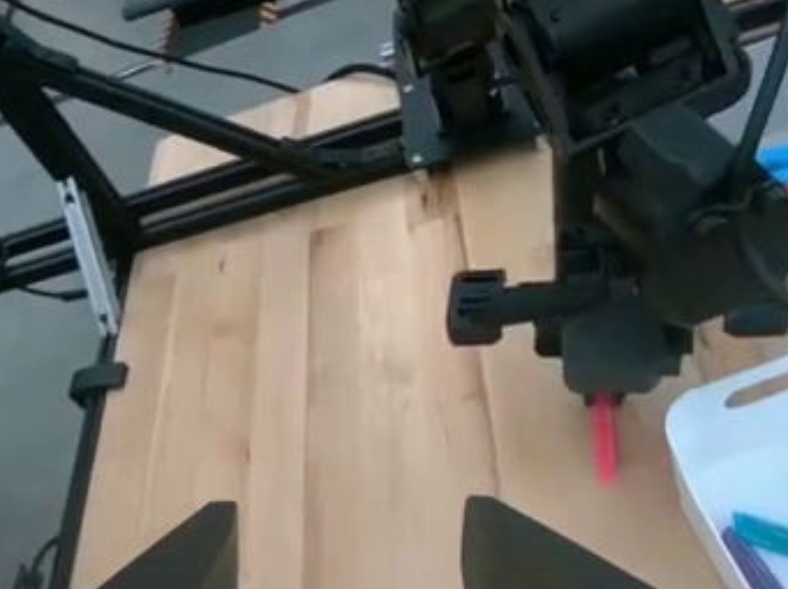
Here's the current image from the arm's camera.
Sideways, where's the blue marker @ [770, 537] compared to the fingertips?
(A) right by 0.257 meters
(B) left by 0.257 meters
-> A
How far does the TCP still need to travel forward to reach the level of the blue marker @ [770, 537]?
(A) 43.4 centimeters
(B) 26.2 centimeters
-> B
